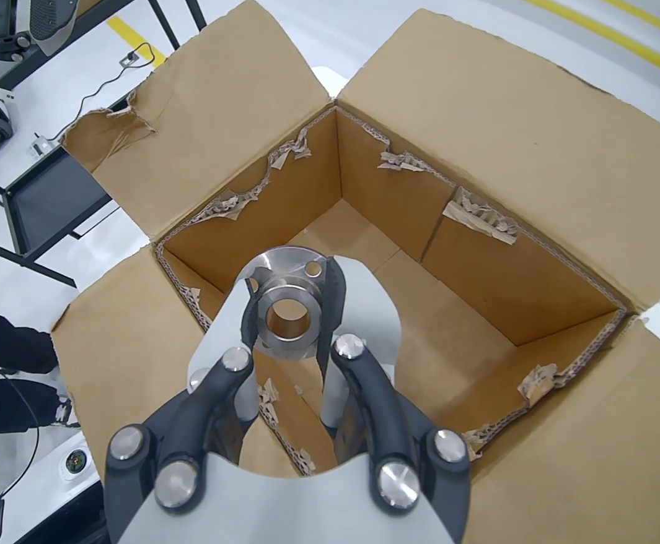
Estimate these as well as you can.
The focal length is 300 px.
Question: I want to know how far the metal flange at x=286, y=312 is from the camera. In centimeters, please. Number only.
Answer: 12.6

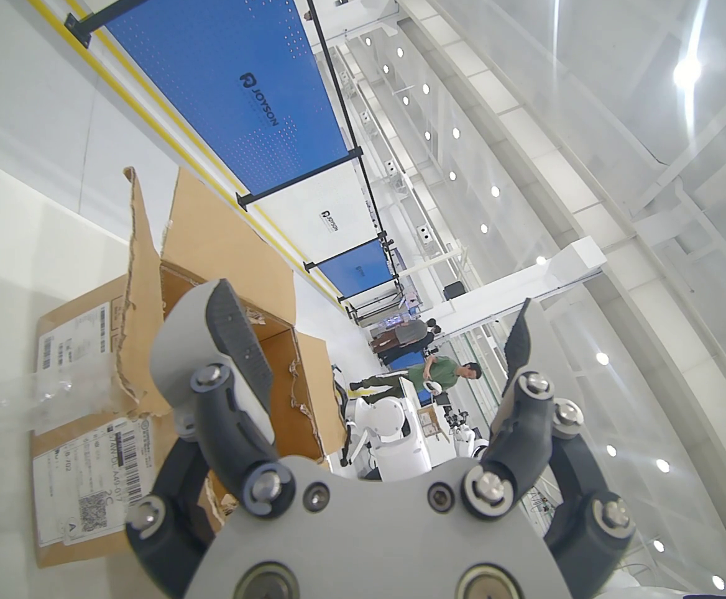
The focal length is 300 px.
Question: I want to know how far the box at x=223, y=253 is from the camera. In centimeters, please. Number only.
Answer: 39.7

